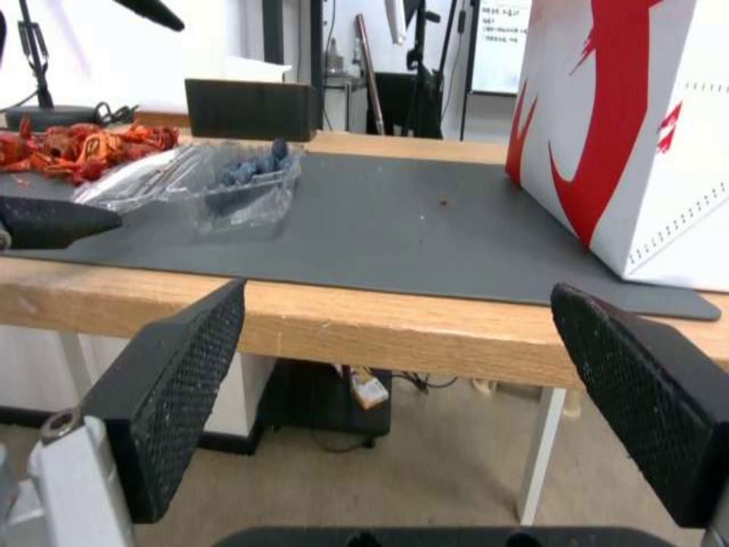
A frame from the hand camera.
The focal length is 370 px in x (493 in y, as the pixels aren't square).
Determine whether the spot at pixel column 700, row 392 is positioned farther from the camera than the spot at pixel column 332, row 135.
[a] Yes [b] No
-> b
Determine whether the spot at pixel column 52, row 175 is positioned farther from the camera than the spot at pixel column 427, row 433.
[a] No [b] Yes
-> a
Determine whether the spot at pixel column 160, row 378 is positioned farther from the camera than the spot at pixel column 320, row 427.
[a] Yes [b] No
-> b
